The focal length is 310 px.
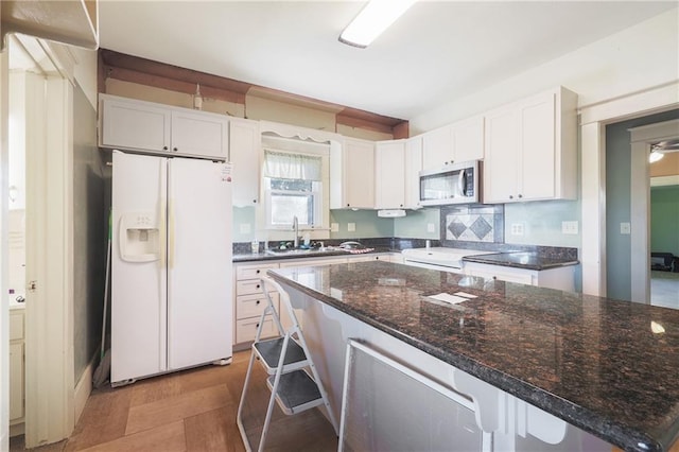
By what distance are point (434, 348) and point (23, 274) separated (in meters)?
2.43

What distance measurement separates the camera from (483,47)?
2.49 metres

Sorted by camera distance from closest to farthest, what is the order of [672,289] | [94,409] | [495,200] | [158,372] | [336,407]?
[336,407] < [94,409] < [158,372] < [495,200] < [672,289]

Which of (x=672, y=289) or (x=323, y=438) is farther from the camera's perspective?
(x=672, y=289)

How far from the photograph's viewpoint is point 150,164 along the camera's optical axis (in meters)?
2.30

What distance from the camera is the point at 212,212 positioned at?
253 centimetres

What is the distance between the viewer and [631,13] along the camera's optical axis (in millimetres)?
2113

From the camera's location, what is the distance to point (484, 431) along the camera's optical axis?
77cm

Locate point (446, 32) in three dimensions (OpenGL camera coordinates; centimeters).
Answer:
(80, 145, -230)

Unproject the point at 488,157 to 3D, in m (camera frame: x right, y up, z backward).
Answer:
(1.44, 0.66, -2.97)

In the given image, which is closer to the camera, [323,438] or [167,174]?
[323,438]

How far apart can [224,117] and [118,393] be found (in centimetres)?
245

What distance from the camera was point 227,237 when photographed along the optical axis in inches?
102

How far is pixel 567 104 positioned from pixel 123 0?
3.31 metres

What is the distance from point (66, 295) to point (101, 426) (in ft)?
2.67

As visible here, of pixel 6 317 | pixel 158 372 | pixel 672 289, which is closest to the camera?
pixel 6 317

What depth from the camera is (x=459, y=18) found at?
2137 millimetres

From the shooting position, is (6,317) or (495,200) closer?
(6,317)

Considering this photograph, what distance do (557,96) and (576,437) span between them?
2525mm

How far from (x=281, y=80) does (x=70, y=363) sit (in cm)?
276

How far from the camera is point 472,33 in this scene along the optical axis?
2309mm

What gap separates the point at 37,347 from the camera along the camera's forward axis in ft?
5.55

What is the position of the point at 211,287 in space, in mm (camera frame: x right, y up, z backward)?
(-1056, -504, -2529)
